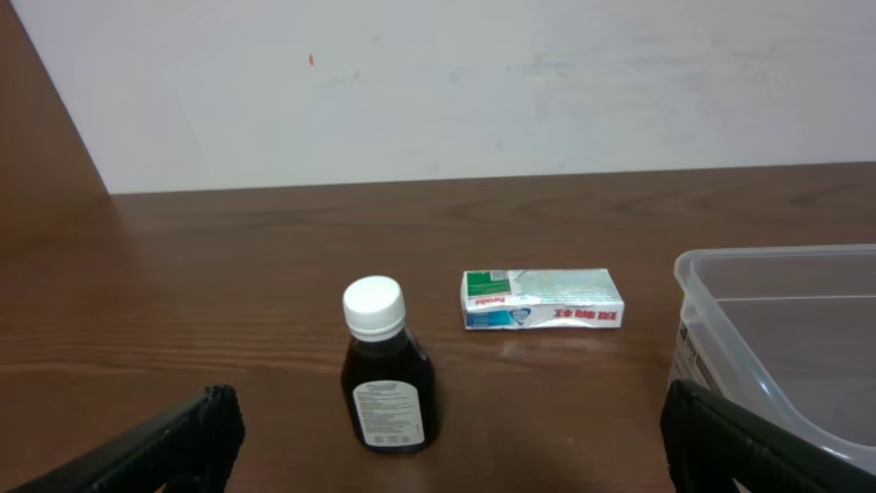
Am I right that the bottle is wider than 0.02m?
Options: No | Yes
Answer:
Yes
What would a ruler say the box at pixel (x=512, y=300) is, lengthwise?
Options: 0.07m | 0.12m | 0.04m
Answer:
0.12m
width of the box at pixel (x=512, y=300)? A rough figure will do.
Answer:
0.05m.
